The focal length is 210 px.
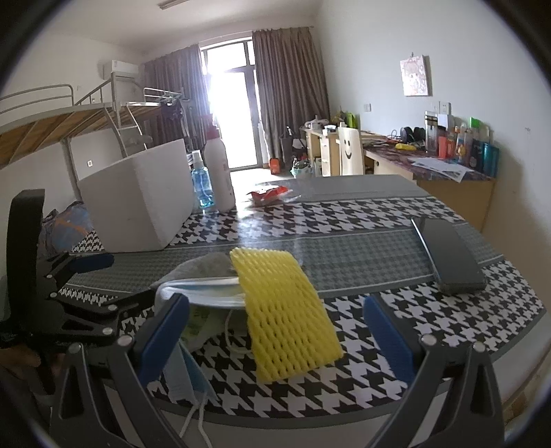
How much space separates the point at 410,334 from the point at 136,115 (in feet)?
11.27

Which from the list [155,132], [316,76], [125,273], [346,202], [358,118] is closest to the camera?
[125,273]

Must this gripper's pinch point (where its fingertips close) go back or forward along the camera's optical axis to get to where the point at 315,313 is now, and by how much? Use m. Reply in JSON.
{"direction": "forward", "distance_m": 0.022}

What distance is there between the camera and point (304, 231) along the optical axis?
0.31 meters

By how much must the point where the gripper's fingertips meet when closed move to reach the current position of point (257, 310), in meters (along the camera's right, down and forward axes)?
(-0.014, 0.014, 0.005)

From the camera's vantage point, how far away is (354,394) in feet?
0.37

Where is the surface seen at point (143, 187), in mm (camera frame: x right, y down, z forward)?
(-193, -69, 257)

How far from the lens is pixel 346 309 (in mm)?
184

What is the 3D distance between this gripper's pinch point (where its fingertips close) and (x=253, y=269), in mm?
39

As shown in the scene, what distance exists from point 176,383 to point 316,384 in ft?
0.33

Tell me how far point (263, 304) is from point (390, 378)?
0.381ft

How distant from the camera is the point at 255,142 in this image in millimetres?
3612

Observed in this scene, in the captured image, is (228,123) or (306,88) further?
(228,123)

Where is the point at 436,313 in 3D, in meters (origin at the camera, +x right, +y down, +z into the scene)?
(0.158, 0.078, 0.153)

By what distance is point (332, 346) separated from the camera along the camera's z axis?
13.7 cm

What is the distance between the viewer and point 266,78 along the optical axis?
9.493ft

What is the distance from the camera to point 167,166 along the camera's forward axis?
31.9 centimetres

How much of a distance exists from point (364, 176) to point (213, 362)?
0.54 meters

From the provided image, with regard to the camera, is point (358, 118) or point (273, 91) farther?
point (273, 91)

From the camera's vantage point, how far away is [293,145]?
301.3 centimetres

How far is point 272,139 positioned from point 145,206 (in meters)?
3.56

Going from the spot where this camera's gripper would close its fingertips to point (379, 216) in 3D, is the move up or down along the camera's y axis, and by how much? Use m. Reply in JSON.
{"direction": "up", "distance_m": 0.068}

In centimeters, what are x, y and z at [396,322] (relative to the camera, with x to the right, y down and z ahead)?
(5.2, 3.8, 7.5)

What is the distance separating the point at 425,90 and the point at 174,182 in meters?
1.48

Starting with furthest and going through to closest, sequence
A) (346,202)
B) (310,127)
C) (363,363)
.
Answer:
(310,127)
(346,202)
(363,363)

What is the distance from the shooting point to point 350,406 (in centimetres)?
10.5
